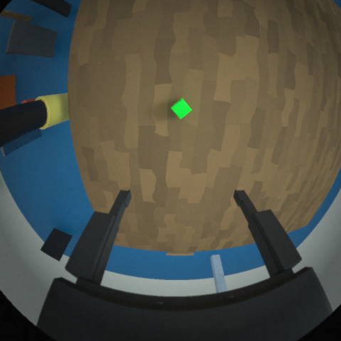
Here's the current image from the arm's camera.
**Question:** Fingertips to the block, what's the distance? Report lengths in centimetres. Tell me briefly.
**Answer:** About 15.5 centimetres straight-line.

